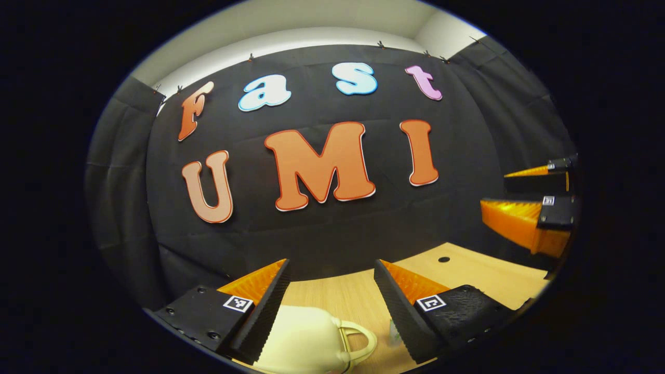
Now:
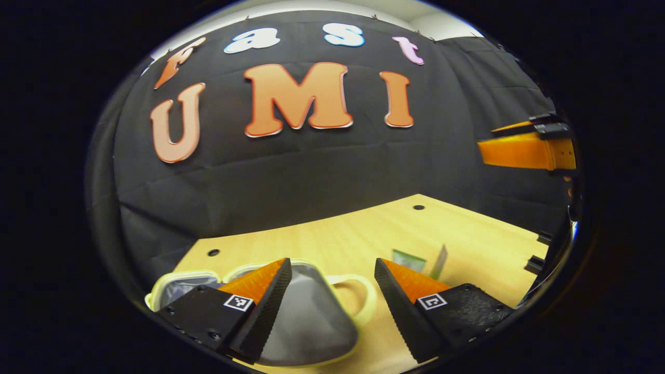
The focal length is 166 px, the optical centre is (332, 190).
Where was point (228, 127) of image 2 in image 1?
[259, 199]
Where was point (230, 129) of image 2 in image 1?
[261, 202]
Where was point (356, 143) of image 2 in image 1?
[381, 209]
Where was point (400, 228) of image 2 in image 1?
hidden
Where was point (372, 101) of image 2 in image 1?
[394, 161]
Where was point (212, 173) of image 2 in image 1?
[246, 239]
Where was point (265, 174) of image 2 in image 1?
[298, 242]
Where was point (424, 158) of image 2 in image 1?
[445, 208]
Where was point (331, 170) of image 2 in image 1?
[359, 235]
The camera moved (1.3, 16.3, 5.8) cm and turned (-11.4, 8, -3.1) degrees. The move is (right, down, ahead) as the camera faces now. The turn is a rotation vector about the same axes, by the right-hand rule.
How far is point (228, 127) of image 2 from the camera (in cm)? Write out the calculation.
Same point in image 1: (259, 199)
Lens distortion: too large to triangulate
Depth by eye ~ 45.6 cm
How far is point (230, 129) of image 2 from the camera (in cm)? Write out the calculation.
Same point in image 1: (261, 202)
Lens distortion: too large to triangulate
Depth by eye ~ 46.2 cm
